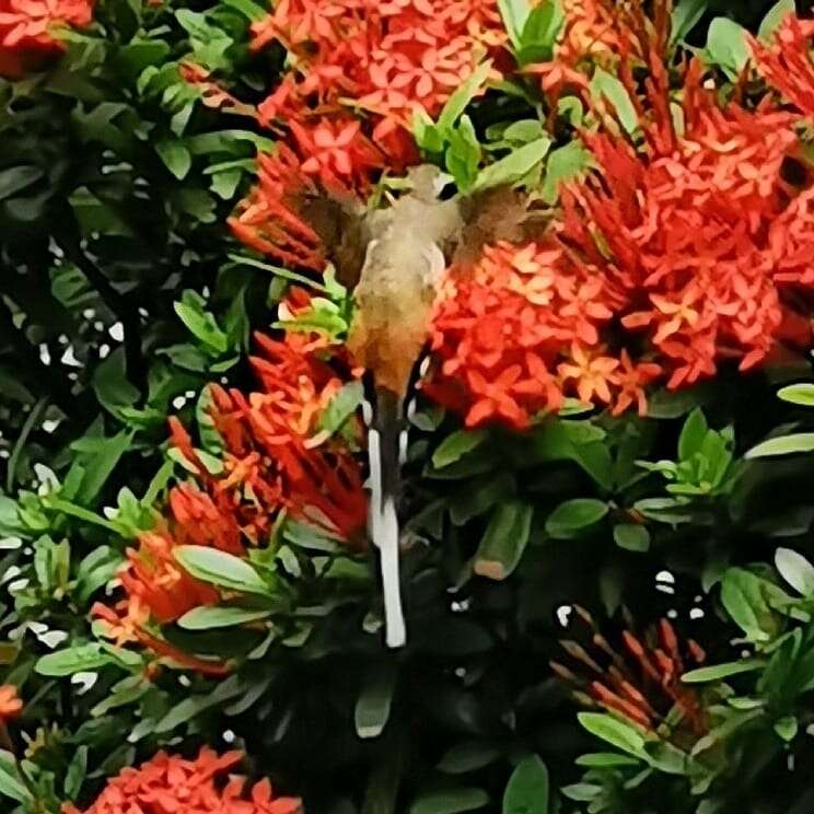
What's the range from the camera to the hummingbird (centimetres)? Leave out the unit.
64.1
Find the real distance, not the image one, between the hummingbird at column 402, row 315 and the green leaf at column 221, row 569. Answer in centimetres. Leave out the unit.
9.3
I'd like the distance from the camera to the green leaf at column 221, row 569. Answer in centimetres. Leave out the unit.
67.7
